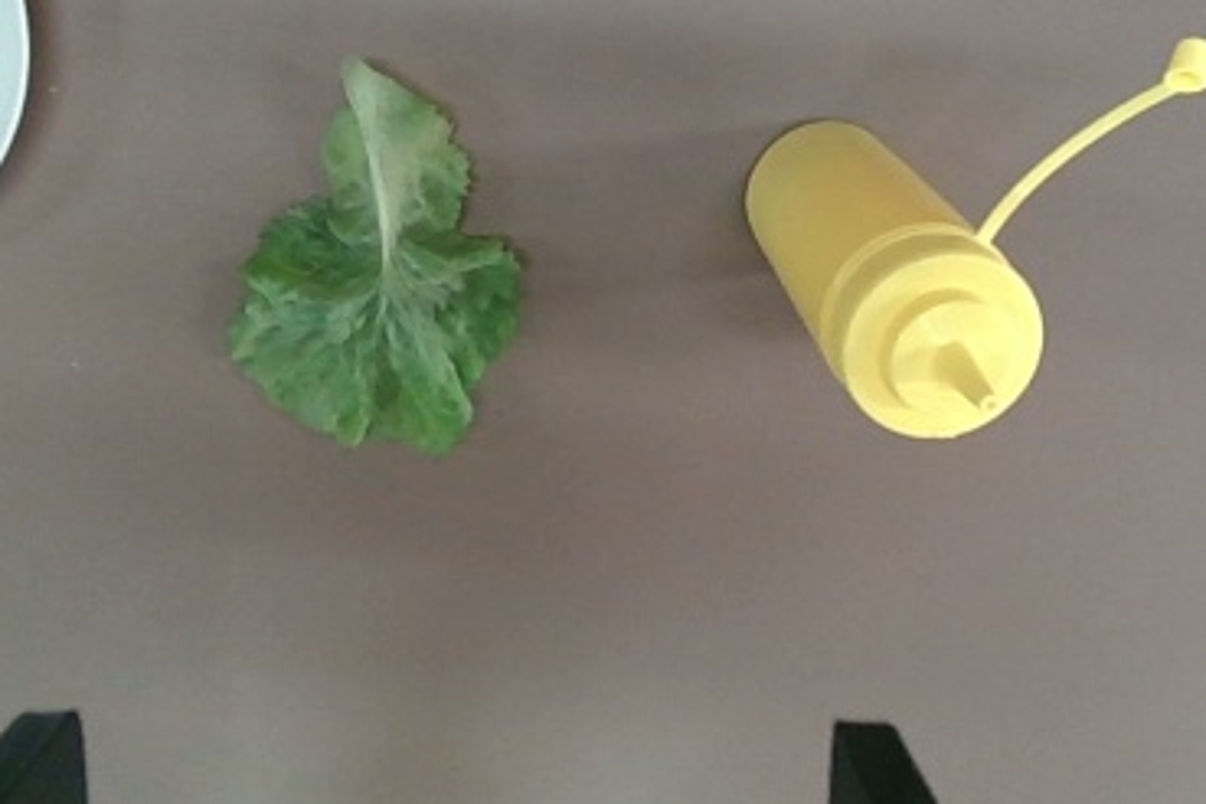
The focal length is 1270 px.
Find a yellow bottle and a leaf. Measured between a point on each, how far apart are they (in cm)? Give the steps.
Yellow bottle: pixel (913, 302), depth: about 37.4 cm
Leaf: pixel (374, 318), depth: about 53.0 cm
Offset across the image: about 18.2 cm
Depth offset = 53.0 - 37.4 = 15.6 cm
Straight-line distance = sqrt(offset across the image^2 + depth offset^2) = sqrt(18.2^2 + 15.6^2) = 24.0 cm
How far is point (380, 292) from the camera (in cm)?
52.4
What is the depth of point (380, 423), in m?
0.554
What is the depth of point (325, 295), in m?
0.523
